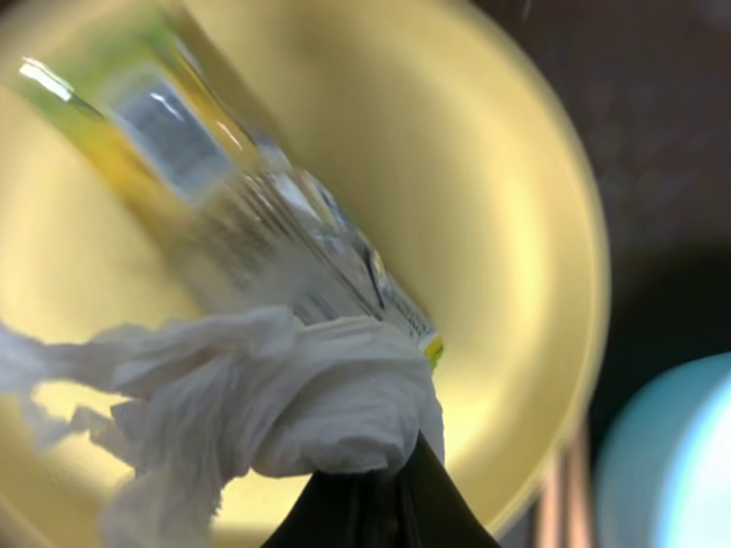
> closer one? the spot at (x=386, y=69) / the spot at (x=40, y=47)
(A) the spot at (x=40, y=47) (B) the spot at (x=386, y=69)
(A) the spot at (x=40, y=47)
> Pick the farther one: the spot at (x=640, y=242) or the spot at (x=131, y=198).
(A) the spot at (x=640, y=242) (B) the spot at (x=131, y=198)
(A) the spot at (x=640, y=242)
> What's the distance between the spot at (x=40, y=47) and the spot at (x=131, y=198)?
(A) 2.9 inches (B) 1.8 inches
(B) 1.8 inches
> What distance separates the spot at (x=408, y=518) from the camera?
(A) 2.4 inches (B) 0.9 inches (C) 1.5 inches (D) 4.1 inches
(A) 2.4 inches
